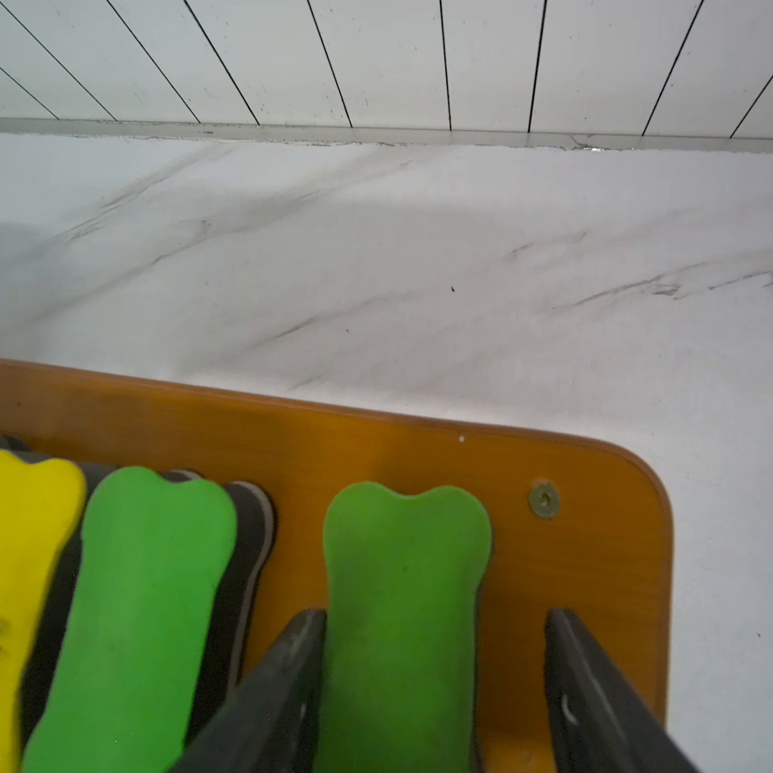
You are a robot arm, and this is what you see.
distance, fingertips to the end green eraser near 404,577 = 1.5 cm
